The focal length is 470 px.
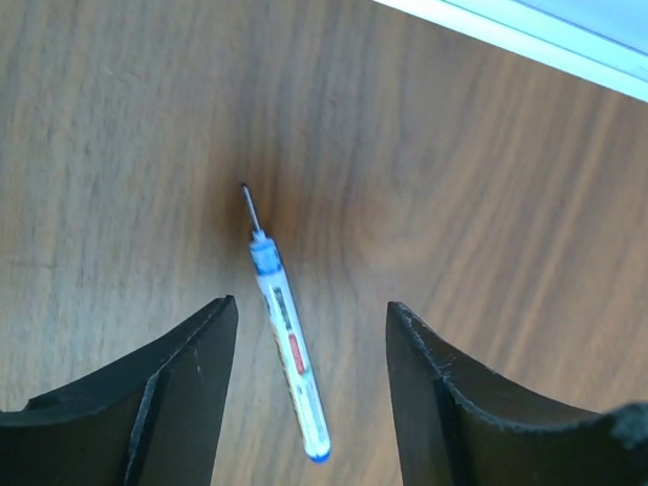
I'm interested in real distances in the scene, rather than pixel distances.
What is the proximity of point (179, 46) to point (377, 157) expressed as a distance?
81 millimetres

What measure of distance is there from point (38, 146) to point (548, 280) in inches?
8.37

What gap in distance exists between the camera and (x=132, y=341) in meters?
0.183

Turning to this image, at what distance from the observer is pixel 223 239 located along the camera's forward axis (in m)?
0.179

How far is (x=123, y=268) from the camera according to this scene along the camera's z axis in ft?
0.574

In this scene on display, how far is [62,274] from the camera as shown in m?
0.171

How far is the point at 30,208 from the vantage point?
164 millimetres

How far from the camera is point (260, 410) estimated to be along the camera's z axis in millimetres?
202

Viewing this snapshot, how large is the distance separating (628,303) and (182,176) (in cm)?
21.5

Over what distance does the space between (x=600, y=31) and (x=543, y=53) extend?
0.023 meters

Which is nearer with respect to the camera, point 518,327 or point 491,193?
point 491,193

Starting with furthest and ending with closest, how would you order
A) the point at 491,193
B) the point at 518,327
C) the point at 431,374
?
1. the point at 518,327
2. the point at 491,193
3. the point at 431,374

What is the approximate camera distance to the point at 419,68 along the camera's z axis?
0.578ft

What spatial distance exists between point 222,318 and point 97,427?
0.073 metres

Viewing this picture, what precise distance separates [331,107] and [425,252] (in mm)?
71

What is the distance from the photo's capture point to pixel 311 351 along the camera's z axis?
0.652 feet

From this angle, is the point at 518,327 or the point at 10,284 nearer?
the point at 10,284

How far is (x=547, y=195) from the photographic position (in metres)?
0.201

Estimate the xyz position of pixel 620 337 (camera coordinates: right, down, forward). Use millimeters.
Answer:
(149, 47, 231)

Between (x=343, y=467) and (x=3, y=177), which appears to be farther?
(x=343, y=467)

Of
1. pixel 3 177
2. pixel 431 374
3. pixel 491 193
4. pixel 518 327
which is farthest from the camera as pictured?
pixel 518 327

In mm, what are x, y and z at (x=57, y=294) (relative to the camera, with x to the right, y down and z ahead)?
(-98, 19, 173)

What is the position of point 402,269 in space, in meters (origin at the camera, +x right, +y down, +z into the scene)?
(0.033, 0.011, 0.197)
